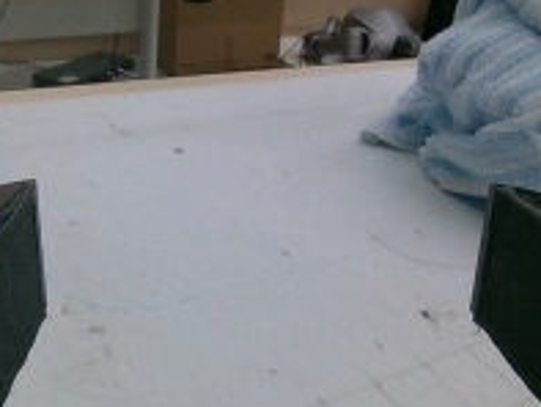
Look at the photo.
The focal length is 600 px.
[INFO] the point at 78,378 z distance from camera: 16.8 cm
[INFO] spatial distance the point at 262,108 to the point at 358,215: 13.6 cm
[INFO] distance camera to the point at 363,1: 289.7 cm
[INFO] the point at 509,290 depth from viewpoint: 9.9 cm
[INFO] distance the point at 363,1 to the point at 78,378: 295.6 cm
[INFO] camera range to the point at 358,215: 27.5 cm
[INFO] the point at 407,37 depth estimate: 251.8 cm
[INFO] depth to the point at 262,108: 38.5 cm
